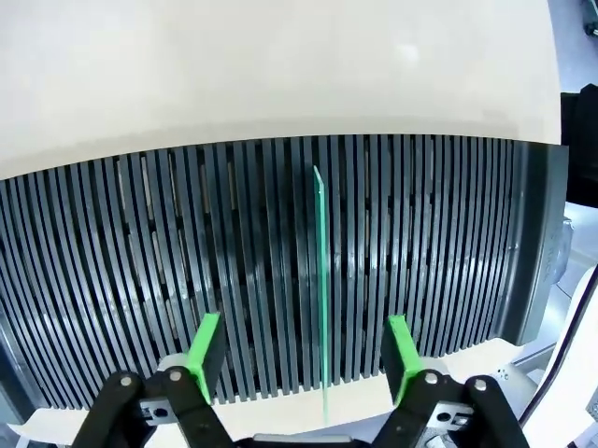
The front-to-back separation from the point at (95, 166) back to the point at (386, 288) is 0.065 metres.
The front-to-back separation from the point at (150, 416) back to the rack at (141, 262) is 0.092 metres.
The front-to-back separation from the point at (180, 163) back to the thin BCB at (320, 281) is 0.034 metres.
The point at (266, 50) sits 0.183 metres from the camera.
